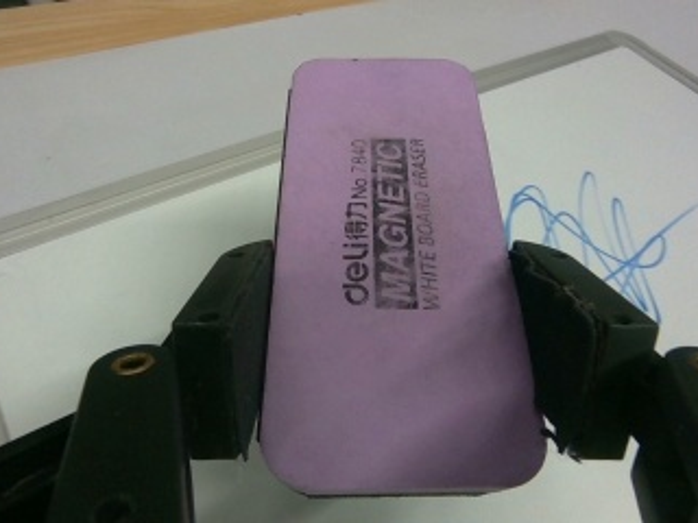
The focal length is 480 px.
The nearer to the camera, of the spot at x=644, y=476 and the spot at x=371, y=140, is the spot at x=644, y=476.
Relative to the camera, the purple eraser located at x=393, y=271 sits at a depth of 88 mm.
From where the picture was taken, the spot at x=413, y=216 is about 94 mm away.
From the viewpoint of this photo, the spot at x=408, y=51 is 310 mm away.
